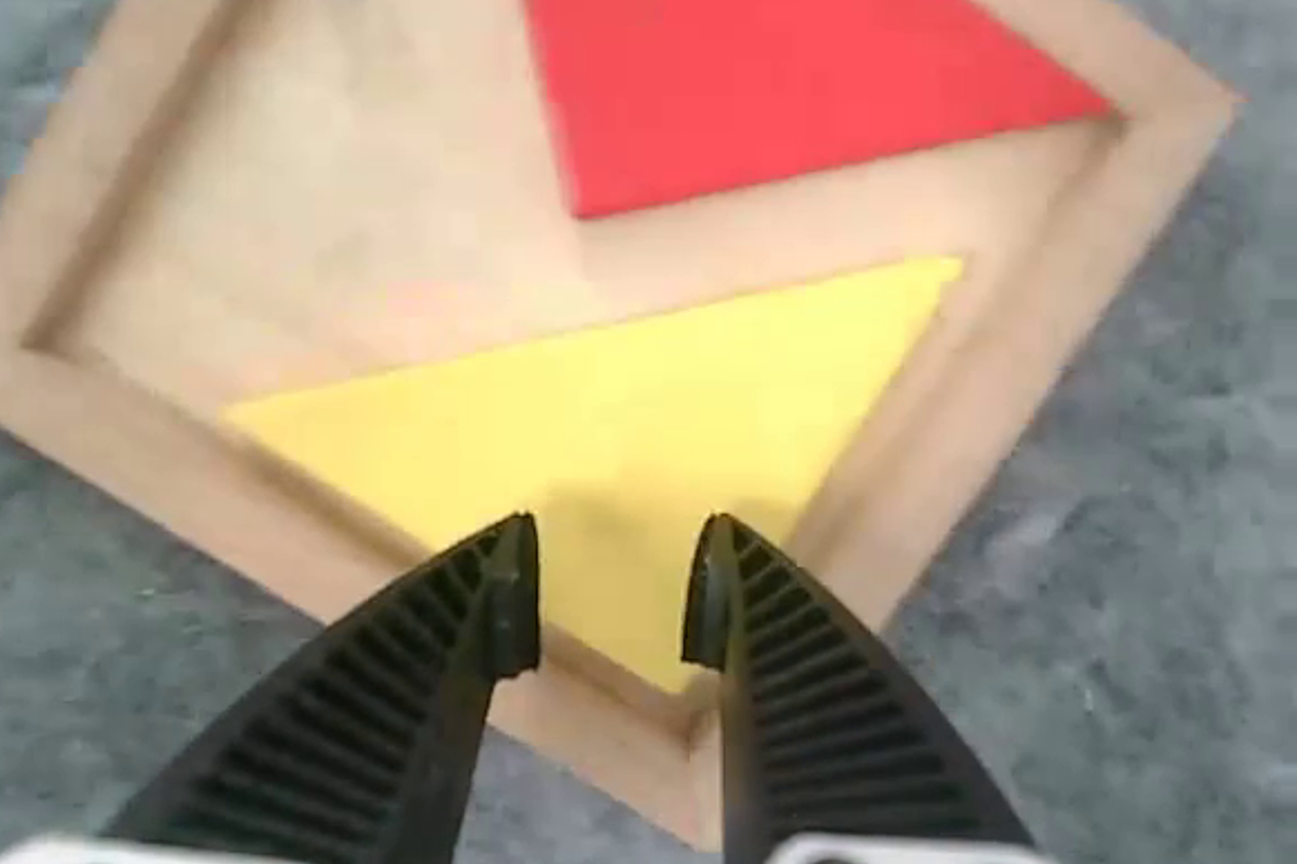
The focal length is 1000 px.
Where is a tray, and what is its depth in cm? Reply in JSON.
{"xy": [70, 411], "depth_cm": 13.5}
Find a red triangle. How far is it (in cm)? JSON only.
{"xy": [764, 32], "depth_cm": 12.9}
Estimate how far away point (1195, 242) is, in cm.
13.8
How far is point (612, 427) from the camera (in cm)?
13.7
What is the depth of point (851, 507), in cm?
13.7
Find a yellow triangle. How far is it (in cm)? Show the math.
Location: (628, 411)
Endpoints: (590, 329), (667, 694)
Size in pixels = √((667 - 590)² + (694 - 329)²) = 373 px
Actual size ≈ 5.2 cm
Depth = focal length · actual size / size in pixels = 1000 · 5.2 / 373 = 13.9 cm
